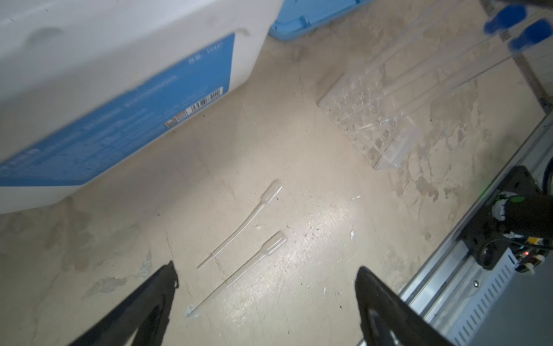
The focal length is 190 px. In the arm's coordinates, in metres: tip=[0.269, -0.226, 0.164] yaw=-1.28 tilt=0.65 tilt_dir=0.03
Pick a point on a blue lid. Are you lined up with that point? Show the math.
Blue lid: at (304, 15)
Where the gripper would land if lowered straight down: (239, 231)
Offset right in the image: about 0.091 m
Offset up in the image: about 0.293 m
Image right, in the arm's axes = (cos(yaw), sin(yaw)) = (cos(-1.28), sin(-1.28)) = (0.287, -0.958)
Image up, in the arm's axes = (-sin(yaw), cos(yaw)) = (0.958, 0.287)
Move = offset right * image right + offset up * image up = 0.091 * (0.287, -0.958) + 0.293 * (0.958, 0.287) = (0.307, -0.003) m
New position = tip + move = (0.269, -0.226) + (0.307, -0.003) = (0.576, -0.229) m
Length of the move = sqrt(0.307^2 + (-0.003)^2) = 0.307 m
Lined up (within 0.02 m)? 0.307 >= 0.02, so no
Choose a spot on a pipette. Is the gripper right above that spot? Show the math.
Pipette: at (273, 189)
Where the gripper would land if lowered straight down: (239, 231)
Offset right in the image: about 0.045 m
Offset up in the image: about 0.049 m
Image right, in the arm's axes = (cos(yaw), sin(yaw)) = (cos(-1.28), sin(-1.28)) = (0.287, -0.958)
Image up, in the arm's axes = (-sin(yaw), cos(yaw)) = (0.958, 0.287)
Move = offset right * image right + offset up * image up = 0.045 * (0.287, -0.958) + 0.049 * (0.958, 0.287) = (0.060, -0.029) m
New position = tip + move = (0.269, -0.226) + (0.060, -0.029) = (0.329, -0.255) m
Length of the move = sqrt(0.060^2 + (-0.029)^2) = 0.067 m
Lined up (within 0.02 m)? 0.067 >= 0.02, so no
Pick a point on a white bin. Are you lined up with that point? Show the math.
White bin: at (112, 69)
Where the gripper would land if lowered straight down: (239, 231)
Offset right in the image: about -0.077 m
Offset up in the image: about 0.096 m
Image right, in the arm's axes = (cos(yaw), sin(yaw)) = (cos(-1.28), sin(-1.28)) = (0.287, -0.958)
Image up, in the arm's axes = (-sin(yaw), cos(yaw)) = (0.958, 0.287)
Move = offset right * image right + offset up * image up = -0.077 * (0.287, -0.958) + 0.096 * (0.958, 0.287) = (0.070, 0.101) m
New position = tip + move = (0.269, -0.226) + (0.070, 0.101) = (0.339, -0.125) m
Length of the move = sqrt(0.070^2 + 0.101^2) = 0.123 m
Lined up (within 0.02 m)? 0.123 >= 0.02, so no
